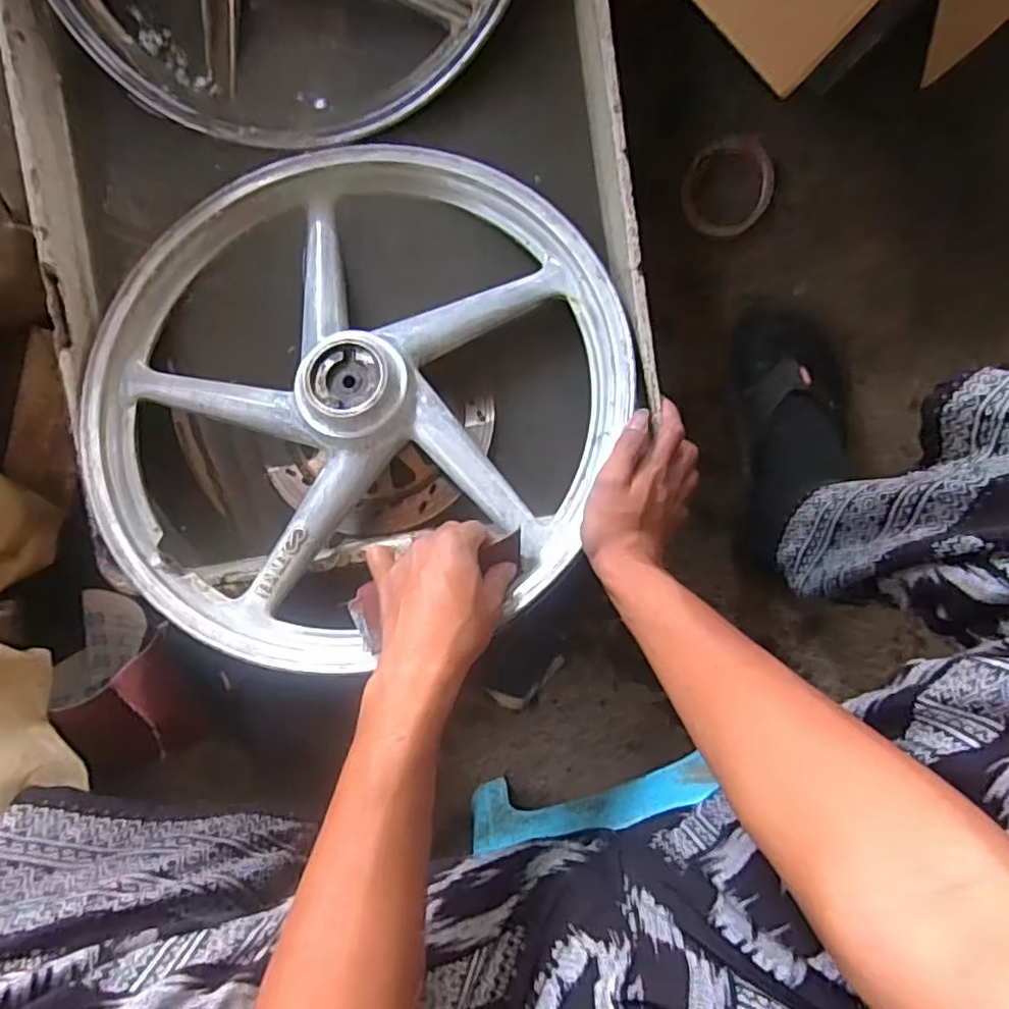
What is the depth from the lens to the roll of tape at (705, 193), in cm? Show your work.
Edges: (728, 135), (728, 239)
Actual span parallel to the image plane ≈ 9.8 cm
Span in the image = 239 - 135 = 104 px
Focal length ≈ 650 px
Depth = focal length × actual span / span in the image = 650 × 9.8 / 104 = 61.3 cm
